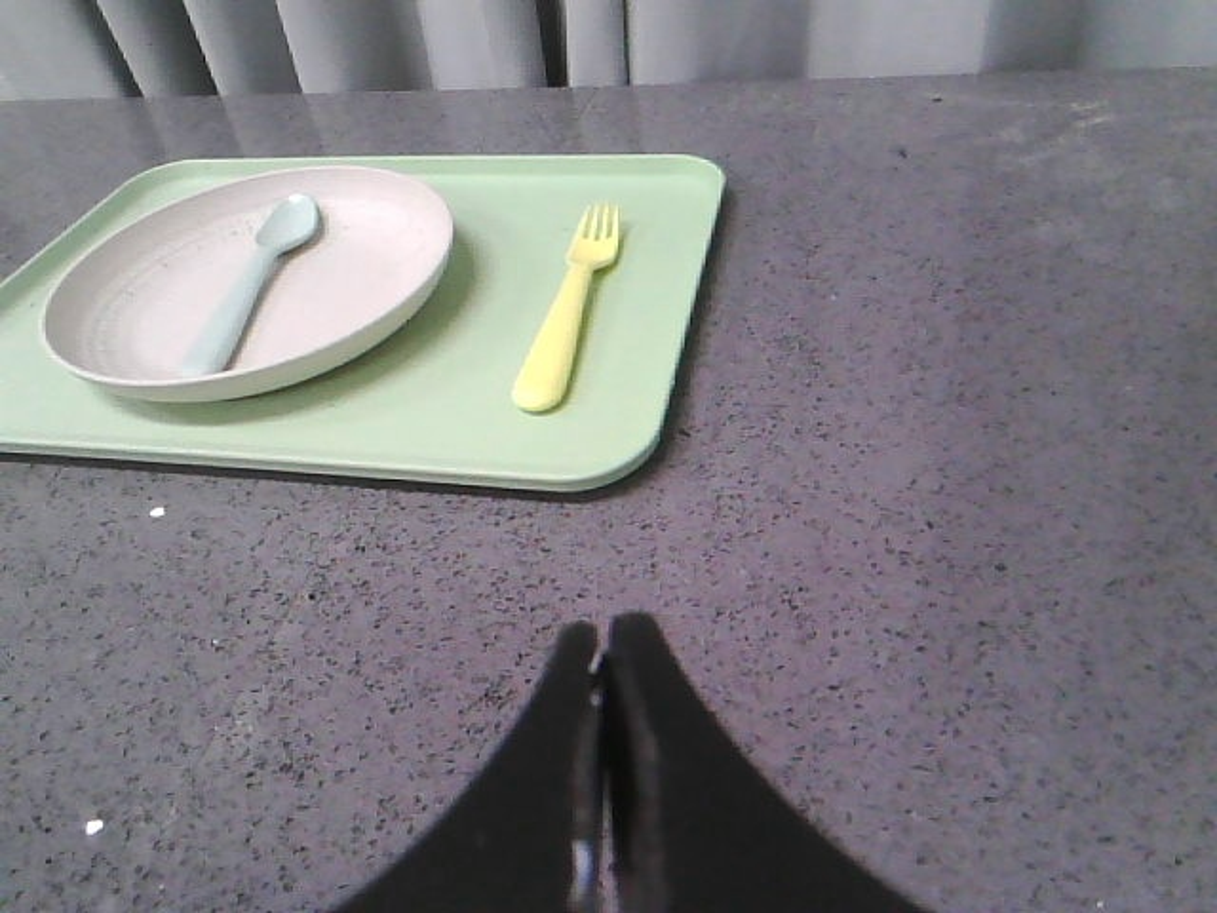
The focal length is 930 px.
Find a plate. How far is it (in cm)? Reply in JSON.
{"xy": [128, 309], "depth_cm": 48.2}
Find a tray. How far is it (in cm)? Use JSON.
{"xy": [421, 409], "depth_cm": 40.2}
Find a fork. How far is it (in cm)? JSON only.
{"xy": [542, 379], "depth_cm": 39.5}
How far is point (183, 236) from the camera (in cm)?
52.3
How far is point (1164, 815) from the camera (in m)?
0.243
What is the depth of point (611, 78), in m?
0.669
